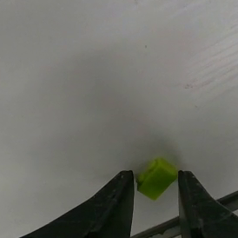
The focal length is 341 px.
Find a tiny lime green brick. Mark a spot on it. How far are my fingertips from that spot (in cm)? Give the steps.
Where the fingertips would meet: pixel (153, 177), depth ≈ 14.9 cm
Tiny lime green brick: pixel (158, 179), depth ≈ 14.5 cm
Ahead = object depth − fingertip depth = 14.5 − 14.9 = -0.4 cm
Right of the fingertips ≈ 0.2 cm
Down from the fingertips ≈ 0.0 cm
Distance = √(ahead² + right² + down²) = √((-0.4)² + 0.2² + 0.0²) = 0.4 cm
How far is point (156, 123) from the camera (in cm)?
13.9
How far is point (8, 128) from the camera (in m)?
0.14
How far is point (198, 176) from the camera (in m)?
0.15
